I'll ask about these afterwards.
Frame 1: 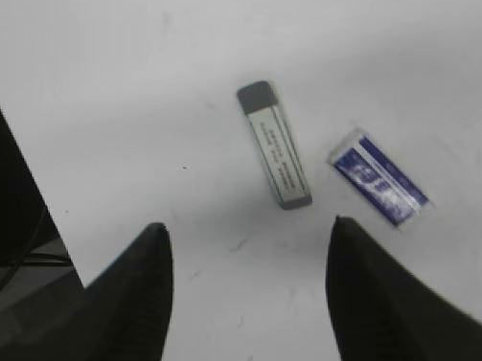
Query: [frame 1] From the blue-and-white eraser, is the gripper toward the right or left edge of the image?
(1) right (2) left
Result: (2) left
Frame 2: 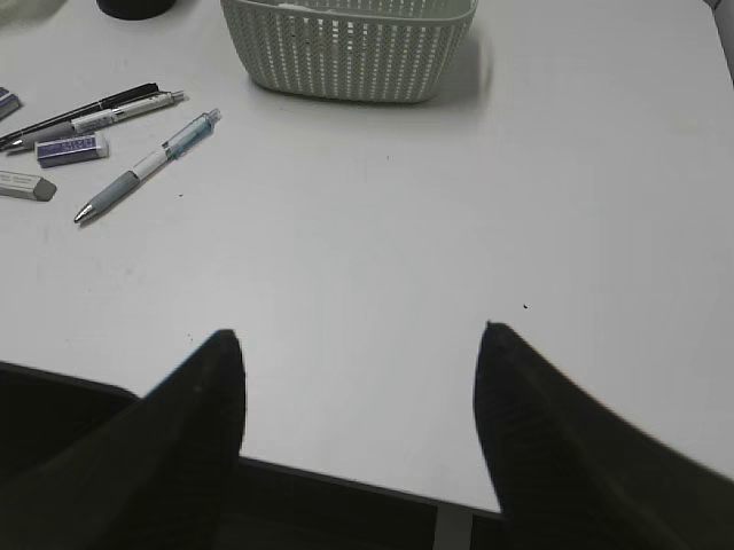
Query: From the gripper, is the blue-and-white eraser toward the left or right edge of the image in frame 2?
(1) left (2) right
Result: (1) left
